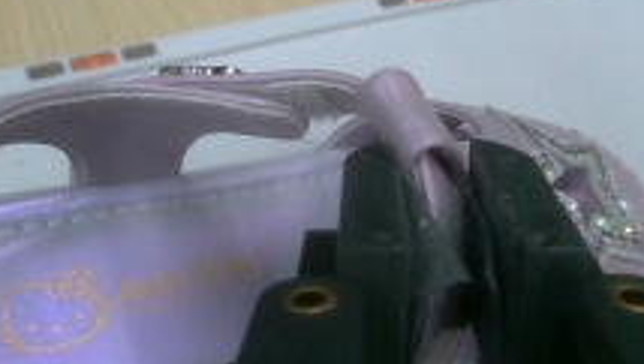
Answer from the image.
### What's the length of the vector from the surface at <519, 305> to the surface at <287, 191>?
approx. 9.6 cm

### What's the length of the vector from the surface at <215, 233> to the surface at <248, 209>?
approx. 1.0 cm

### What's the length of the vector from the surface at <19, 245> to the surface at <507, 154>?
approx. 11.0 cm

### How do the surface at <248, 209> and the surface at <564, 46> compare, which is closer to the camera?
the surface at <248, 209>

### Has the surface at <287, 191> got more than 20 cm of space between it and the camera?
nope

